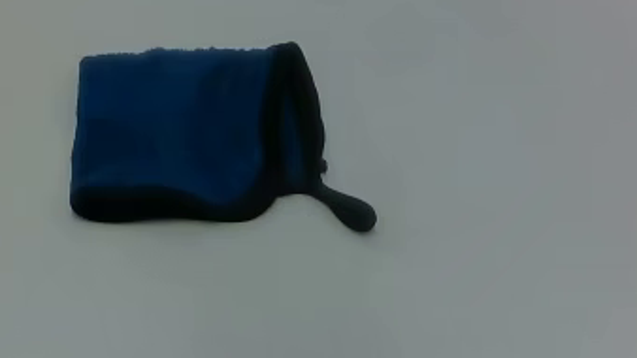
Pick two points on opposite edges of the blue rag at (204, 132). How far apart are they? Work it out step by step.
Actual span ~ 12.4 cm
Edge pixels: (78, 128), (323, 137)
Span in pixels = sqrt((323 - 78)**2 + (137 - 128)**2) = 245 px
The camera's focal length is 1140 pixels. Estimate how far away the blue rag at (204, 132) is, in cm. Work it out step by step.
Distance from the camera = focal length * actual span / span in pixels = 1140 * 12.4 / 245 = 57.7 cm
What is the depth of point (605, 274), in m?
0.543
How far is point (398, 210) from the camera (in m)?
0.566
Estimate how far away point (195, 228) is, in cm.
56.1
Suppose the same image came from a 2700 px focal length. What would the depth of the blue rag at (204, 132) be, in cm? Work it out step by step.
Distance from the camera = focal length * actual span / span in pixels = 2700 * 12.4 / 245 = 136.7 cm
